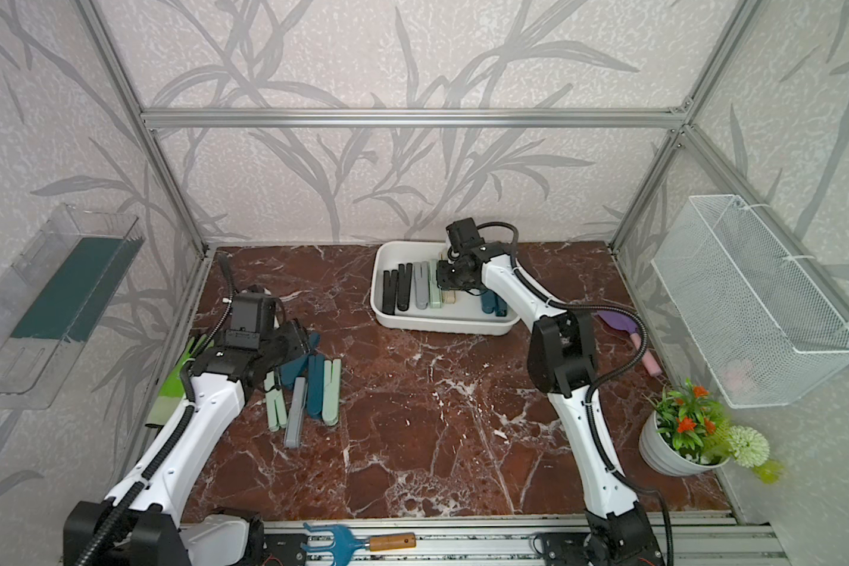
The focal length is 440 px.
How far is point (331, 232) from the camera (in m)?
1.24
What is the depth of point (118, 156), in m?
0.92
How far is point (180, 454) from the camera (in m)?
0.46
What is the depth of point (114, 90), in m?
0.89
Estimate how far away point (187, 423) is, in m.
0.49
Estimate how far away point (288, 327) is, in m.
0.75
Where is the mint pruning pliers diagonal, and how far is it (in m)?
(436, 297), 1.078 m
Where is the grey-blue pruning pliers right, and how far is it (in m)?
(421, 272), 1.137 m
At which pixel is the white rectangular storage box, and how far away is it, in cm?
(406, 294), 108.5 cm
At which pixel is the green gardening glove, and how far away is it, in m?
(171, 399), 0.928 m
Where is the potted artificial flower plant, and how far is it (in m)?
(686, 432), 0.741 m
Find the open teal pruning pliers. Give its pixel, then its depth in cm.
(312, 365), 96.8 cm
